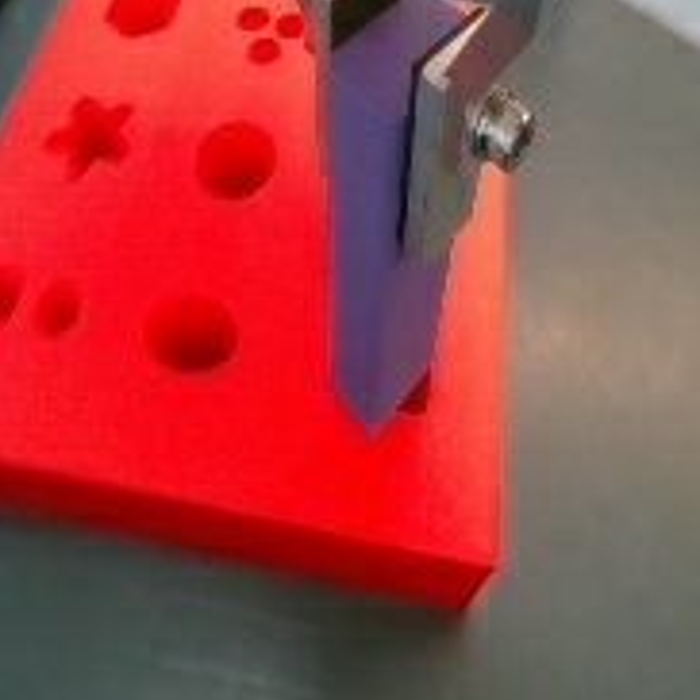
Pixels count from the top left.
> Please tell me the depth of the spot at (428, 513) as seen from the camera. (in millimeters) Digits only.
212
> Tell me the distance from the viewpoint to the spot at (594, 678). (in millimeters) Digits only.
242
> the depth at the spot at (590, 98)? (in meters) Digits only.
0.369
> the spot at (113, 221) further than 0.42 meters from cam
Nope
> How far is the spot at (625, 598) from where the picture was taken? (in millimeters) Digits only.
254
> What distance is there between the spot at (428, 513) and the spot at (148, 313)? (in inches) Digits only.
4.8
